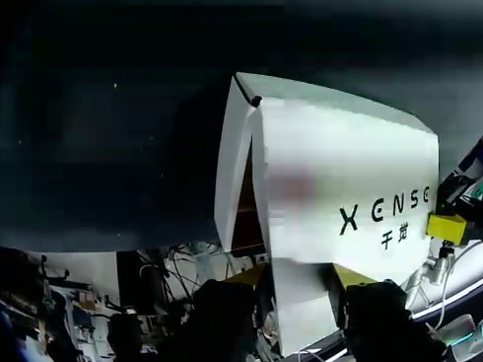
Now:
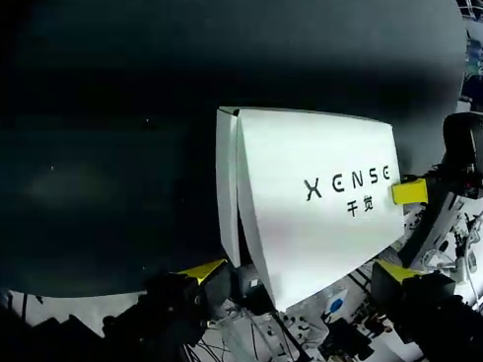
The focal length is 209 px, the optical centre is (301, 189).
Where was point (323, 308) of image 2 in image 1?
hidden
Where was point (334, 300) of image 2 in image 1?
hidden
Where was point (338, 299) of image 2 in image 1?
hidden
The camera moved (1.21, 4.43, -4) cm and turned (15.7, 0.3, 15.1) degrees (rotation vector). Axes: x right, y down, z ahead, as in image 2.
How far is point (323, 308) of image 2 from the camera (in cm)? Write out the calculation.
Match in image 1: hidden, so can't triangulate
Depth ≈ 234.8 cm
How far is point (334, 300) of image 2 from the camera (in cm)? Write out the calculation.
Match in image 1: hidden, so can't triangulate
Depth ≈ 231.1 cm
